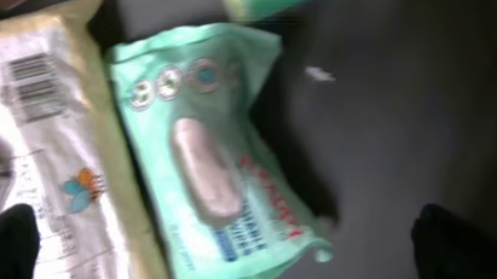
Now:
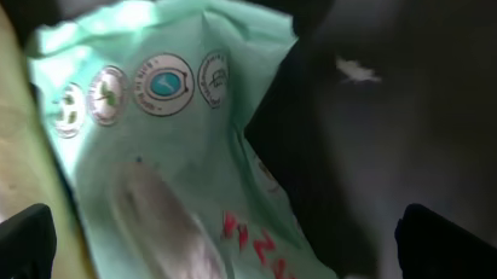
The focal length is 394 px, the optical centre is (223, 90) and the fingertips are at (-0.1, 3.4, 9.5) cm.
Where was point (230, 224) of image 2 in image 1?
[243, 160]
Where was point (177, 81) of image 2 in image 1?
[212, 73]
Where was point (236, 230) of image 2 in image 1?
[247, 164]
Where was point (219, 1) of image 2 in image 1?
[236, 27]
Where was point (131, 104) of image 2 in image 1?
[185, 86]
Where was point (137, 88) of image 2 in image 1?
[188, 77]
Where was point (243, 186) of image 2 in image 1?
[250, 140]
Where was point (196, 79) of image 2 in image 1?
[223, 72]
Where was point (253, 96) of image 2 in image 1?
[255, 85]
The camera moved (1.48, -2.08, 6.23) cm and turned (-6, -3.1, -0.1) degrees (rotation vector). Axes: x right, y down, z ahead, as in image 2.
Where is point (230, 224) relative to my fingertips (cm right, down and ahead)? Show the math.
Same point in image 1: (243, 160)
Lens distortion: small
Corrected for the turn = (243, 160) rotated by (6, 3.1, 0.1) degrees = (264, 118)
Parallax in y = 118 - 224 = -106 px
Pixels from centre = 118 - 90 = 28 px
Depth = (focal length · move down - pixels from centre · move ahead) / parallax = (394 · (-2.08) - 28 · 6.23) / (-106) = (-819.52 - 174.44) / (-106) = -993.96 / (-106) = 9.4 cm
Right of the camera = (x - centre x) · depth / focal length = (230 - 223) · 9.4 / 394 = 0.2 cm
Down from the camera = (y - centre y) · depth / focal length = (224 - 90) · 9.4 / 394 = 3.2 cm
From the fingertips = (right, down, depth) - fingertips = (0.2, 3.2, 9.4) - (-0.1, 3.4, 9.5) = (0.3, -0.2, -0.1) cm
Between the fingers? yes
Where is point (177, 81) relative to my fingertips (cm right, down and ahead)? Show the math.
Same point in image 1: (212, 73)
Lens distortion: small
Corrected for the turn = (212, 73) rotated by (6, 3.1, 0.1) degrees = (233, 31)
Parallax in x = 233 - 177 = 56 px
Pixels from centre = 233 - 223 = 10 px
Depth = (focal length · move right - pixels from centre · move ahead) / parallax = (394 · 1.48 - 10 · 6.23) / 56 = (583.12 - 62.3) / 56 = 520.82 / 56 = 9.3 cm
Right of the camera = (x - centre x) · depth / focal length = (177 - 223) · 9.3 / 394 = -1.1 cm
Down from the camera = (y - centre y) · depth / focal length = (81 - 90) · 9.3 / 394 = -0.2 cm
From the fingertips = (right, down, depth) - fingertips = (-1.1, -0.2, 9.3) - (-0.1, 3.4, 9.5) = (-1.0, -3.6, -0.2) cm
Between the fingers? no
